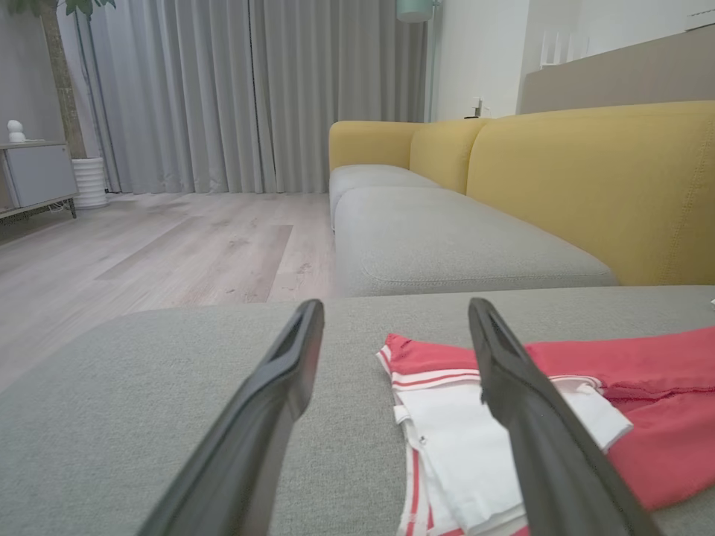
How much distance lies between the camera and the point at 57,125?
2891mm

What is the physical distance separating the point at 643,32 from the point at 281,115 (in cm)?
298.2

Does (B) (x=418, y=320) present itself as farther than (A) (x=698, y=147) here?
No

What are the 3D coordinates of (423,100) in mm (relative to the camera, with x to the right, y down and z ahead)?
(665, -1685, 3665)

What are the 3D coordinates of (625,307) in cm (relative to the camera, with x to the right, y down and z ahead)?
(34.8, 5.1, 43.2)

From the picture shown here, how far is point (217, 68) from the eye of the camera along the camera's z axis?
3.441 meters

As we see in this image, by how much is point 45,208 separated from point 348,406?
3440mm

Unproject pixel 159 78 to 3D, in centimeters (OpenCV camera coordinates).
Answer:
(-176.5, -169.3, 343.1)

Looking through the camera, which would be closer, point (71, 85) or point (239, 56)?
point (71, 85)

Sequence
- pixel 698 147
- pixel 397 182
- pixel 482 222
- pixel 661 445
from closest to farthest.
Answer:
pixel 661 445
pixel 698 147
pixel 482 222
pixel 397 182

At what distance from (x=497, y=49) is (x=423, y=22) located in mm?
1781

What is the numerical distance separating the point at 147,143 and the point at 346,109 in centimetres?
188.9

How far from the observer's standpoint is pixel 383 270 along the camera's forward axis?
0.692m

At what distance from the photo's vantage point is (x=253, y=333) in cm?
40.3

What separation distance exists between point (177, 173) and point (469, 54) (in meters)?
2.852

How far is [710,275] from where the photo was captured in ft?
2.113

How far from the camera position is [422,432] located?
0.777 feet

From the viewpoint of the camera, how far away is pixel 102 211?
2.869 metres

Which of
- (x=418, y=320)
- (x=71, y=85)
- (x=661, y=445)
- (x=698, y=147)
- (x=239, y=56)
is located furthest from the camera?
(x=239, y=56)

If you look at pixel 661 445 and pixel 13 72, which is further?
pixel 13 72

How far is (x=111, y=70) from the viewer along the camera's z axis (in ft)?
11.074

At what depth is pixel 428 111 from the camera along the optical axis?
11.471ft

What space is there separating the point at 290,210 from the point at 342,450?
284.0 cm
